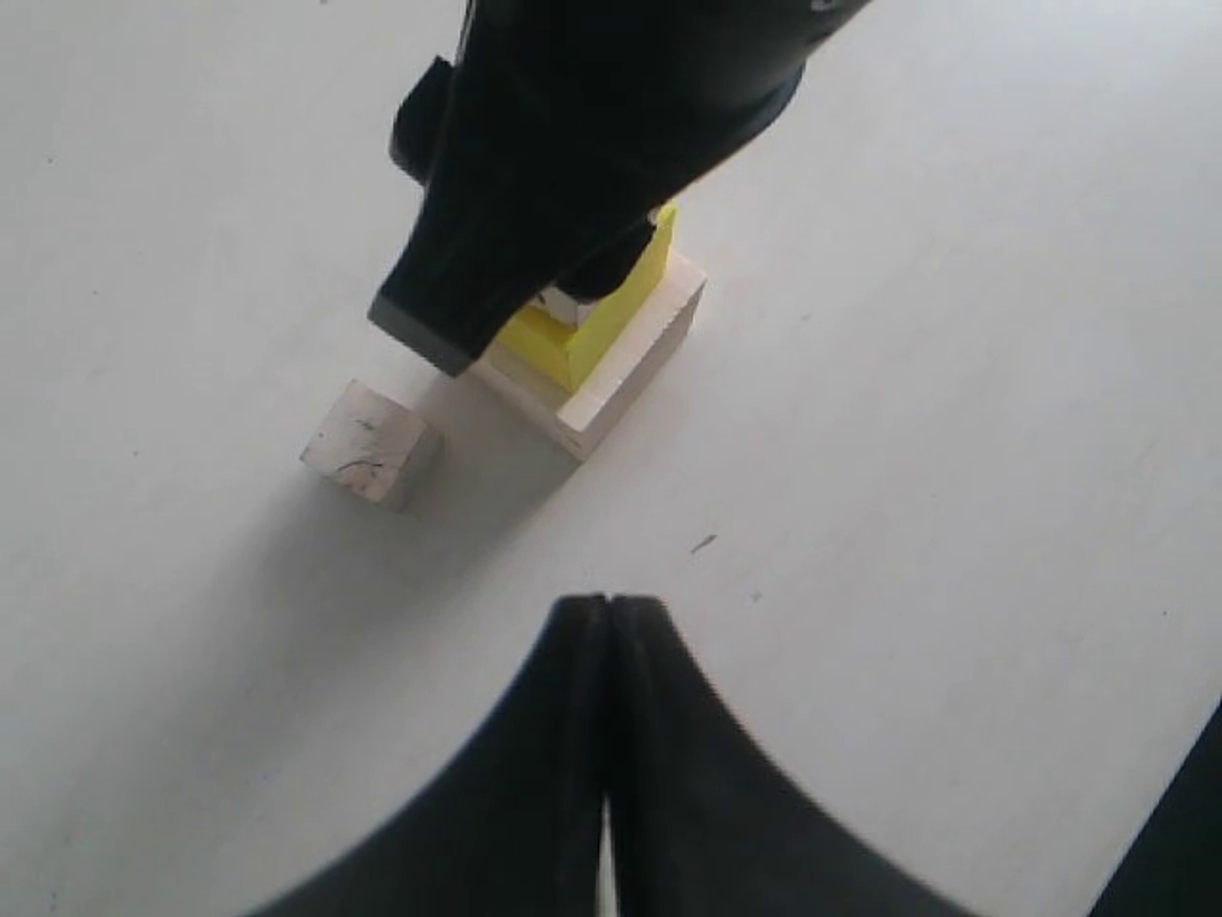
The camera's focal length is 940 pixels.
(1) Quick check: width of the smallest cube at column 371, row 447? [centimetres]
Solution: 4.6
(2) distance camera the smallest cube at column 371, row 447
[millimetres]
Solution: 385
